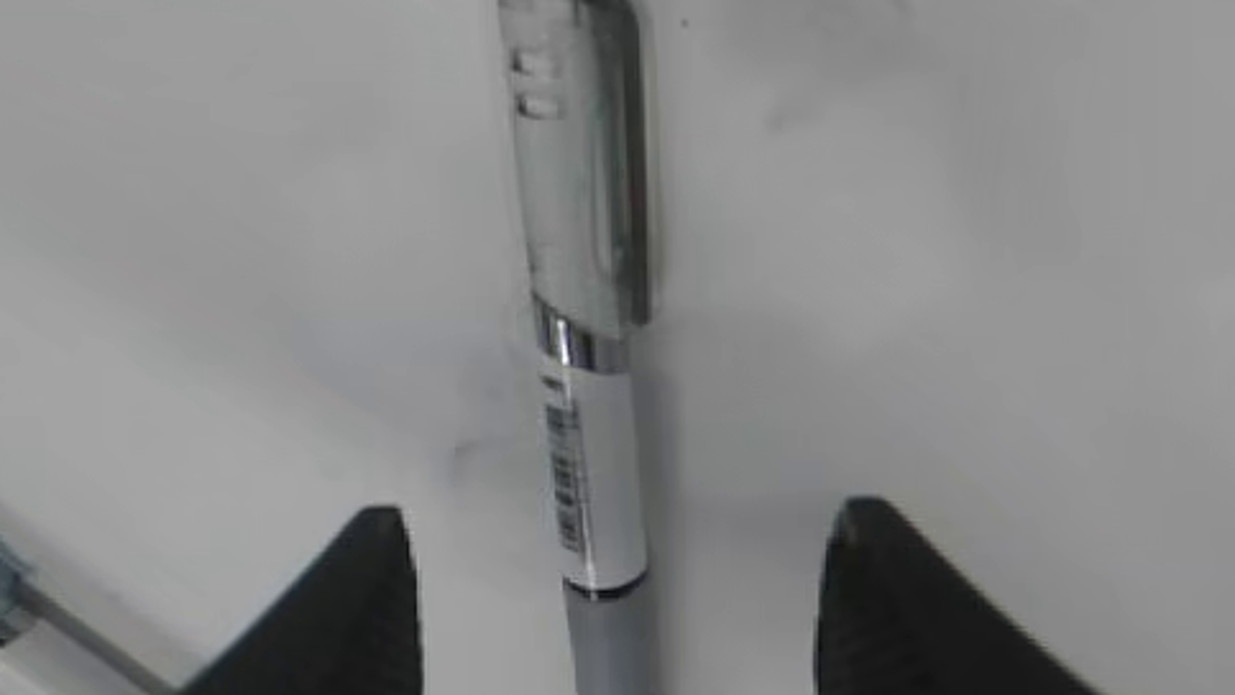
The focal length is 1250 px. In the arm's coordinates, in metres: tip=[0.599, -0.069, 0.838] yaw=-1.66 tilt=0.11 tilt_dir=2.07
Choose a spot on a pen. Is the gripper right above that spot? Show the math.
Pen: pixel (571, 29)
Where the gripper would land: (633, 339)
Offset right in the picture ≈ -0.007 m
Offset up in the picture ≈ 0.037 m
Picture right, in the arm's axes = (cos(yaw), sin(yaw)) = (cos(-1.66), sin(-1.66)) = (-0.089, -0.996)
Picture up, in the arm's axes = (-sin(yaw), cos(yaw)) = (0.996, -0.089)
Move = offset right × picture right + offset up × picture up = -0.007 × (-0.089, -0.996) + 0.037 × (0.996, -0.089) = (0.037, 0.004) m
Goal = tip + move = (0.599, -0.069) + (0.037, 0.004) = (0.636, -0.065) m
Distance to move = √(0.037² + 0.004²) = 0.037 m
Lined up (within 0.02 m)? 0.037 ≥ 0.02, so no
